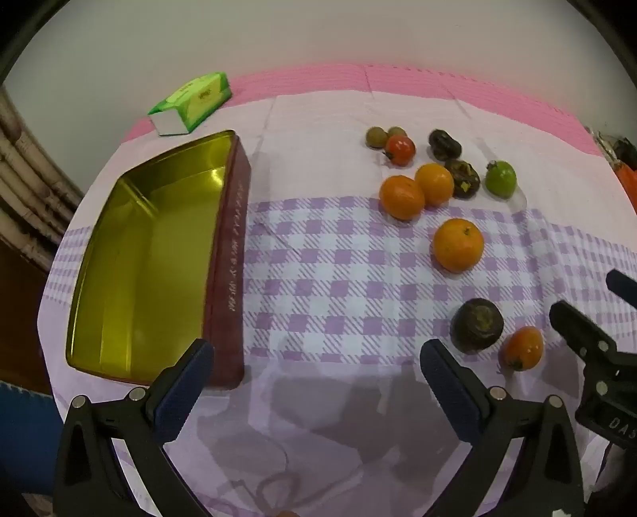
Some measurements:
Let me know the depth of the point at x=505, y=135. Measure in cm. 24.0 cm
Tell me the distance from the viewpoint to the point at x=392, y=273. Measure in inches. 6.9 in
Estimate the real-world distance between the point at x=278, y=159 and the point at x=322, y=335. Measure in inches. 7.6 in
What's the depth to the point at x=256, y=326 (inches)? 6.7 in
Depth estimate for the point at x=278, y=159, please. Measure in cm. 24.7 cm
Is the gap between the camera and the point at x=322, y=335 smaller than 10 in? Yes
